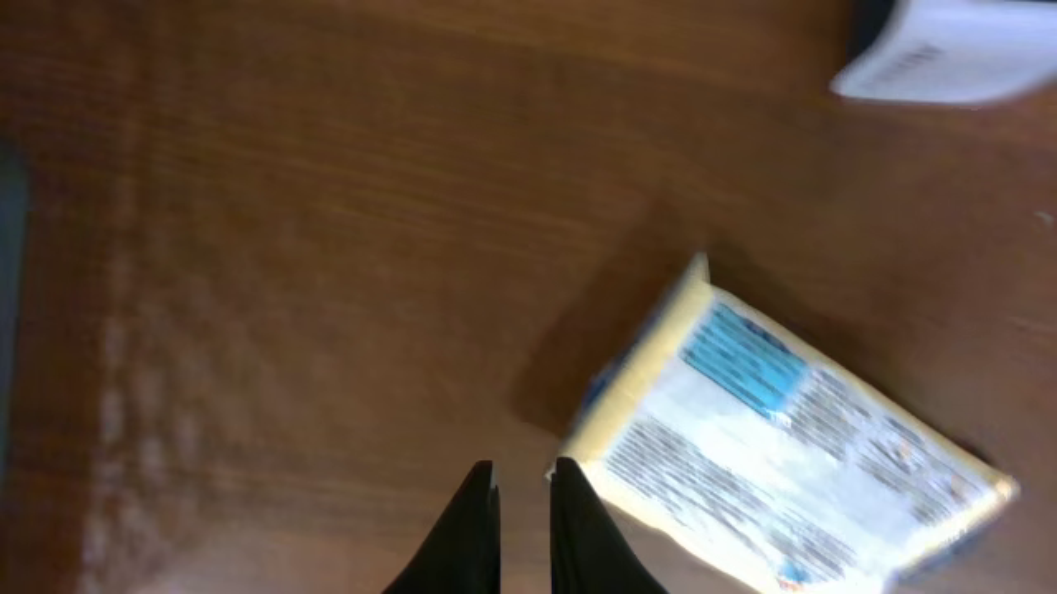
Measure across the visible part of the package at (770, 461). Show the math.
Real size ≈ 19.0 cm
Edges: (624, 356), (916, 567)
Size in the image = √((916 - 624)² + (567 - 356)²) = 360 px
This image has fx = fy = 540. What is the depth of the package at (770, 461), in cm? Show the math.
Distance = focal length × real size / size in the image = 540 × 19.0 / 360 = 28.5 cm
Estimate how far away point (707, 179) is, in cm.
28.2
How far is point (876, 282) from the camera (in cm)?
29.0
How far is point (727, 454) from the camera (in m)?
0.269
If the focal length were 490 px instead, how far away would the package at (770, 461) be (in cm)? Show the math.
Distance = focal length × real size / size in the image = 490 × 19.0 / 360 = 25.9 cm
